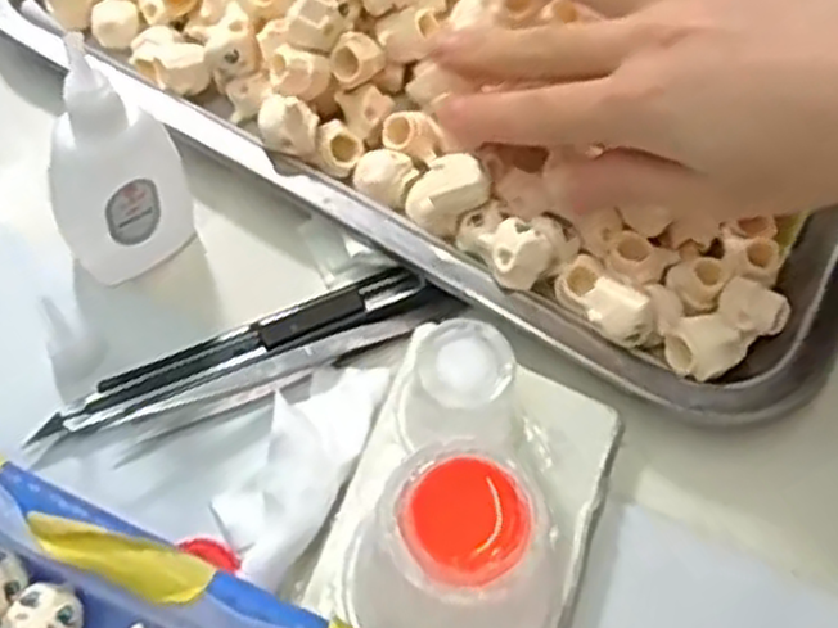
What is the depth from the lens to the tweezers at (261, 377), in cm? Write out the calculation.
Edges: (116, 450), (458, 301)
Real size across the view ≈ 12.0 cm
Apparent size = √((458 - 116)² + (450 - 301)²) = 373 px
Focal length ≈ 1000 px
Distance from the camera = focal length · real size / apparent size = 1000 · 12.0 / 373 = 32.2 cm
